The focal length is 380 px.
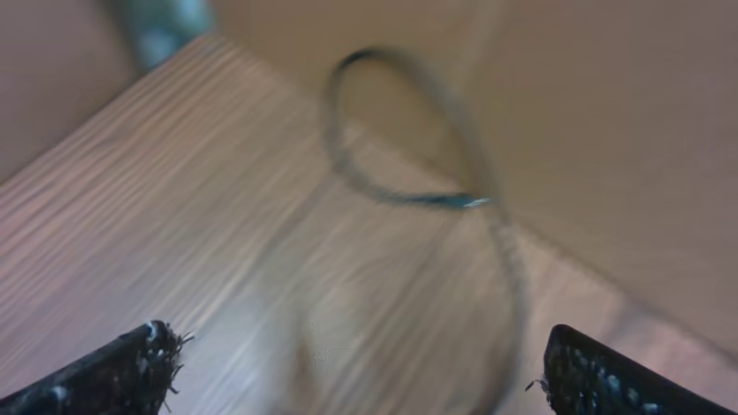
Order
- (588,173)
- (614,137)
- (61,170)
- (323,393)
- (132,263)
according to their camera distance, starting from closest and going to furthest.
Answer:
(614,137), (588,173), (323,393), (132,263), (61,170)

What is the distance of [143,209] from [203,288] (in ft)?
0.230

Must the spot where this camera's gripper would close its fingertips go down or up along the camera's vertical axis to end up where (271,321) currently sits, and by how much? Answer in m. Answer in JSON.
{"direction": "down", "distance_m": 0.034}

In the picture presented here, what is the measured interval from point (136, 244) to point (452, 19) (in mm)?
224

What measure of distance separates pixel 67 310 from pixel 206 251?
0.084 metres

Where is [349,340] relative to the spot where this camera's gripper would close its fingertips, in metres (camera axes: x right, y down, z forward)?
(-0.009, 0.045, 0.127)

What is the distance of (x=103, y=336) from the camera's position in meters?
0.214

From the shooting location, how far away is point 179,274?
0.757 feet

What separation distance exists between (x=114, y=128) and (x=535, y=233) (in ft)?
1.006

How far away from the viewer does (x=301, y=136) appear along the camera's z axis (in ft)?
0.902

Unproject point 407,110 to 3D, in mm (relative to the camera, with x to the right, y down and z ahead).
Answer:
(26, -60, 234)

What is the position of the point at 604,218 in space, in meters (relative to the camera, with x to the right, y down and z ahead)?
(0.132, 0.007, 0.205)

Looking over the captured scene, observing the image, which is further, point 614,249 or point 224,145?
point 224,145

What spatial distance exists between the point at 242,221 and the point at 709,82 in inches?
9.33

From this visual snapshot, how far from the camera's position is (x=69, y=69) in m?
0.244

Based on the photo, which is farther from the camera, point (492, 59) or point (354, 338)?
point (354, 338)

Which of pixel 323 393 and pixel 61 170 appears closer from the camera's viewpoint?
pixel 323 393

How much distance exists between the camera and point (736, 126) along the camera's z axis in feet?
0.428

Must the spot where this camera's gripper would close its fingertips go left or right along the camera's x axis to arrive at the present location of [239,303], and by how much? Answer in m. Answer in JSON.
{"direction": "left", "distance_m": 0.076}

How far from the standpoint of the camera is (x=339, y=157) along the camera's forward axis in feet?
0.887

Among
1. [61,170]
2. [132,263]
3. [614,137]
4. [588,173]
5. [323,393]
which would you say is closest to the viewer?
[614,137]

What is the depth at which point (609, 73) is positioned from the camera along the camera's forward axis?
0.464 ft

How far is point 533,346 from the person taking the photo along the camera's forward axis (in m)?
0.227

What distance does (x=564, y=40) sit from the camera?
142 mm

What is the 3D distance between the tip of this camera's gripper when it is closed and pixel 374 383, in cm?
13.7

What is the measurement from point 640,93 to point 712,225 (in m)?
0.078

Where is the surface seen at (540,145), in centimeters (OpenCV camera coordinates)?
(9.0, -3.1, 19.2)
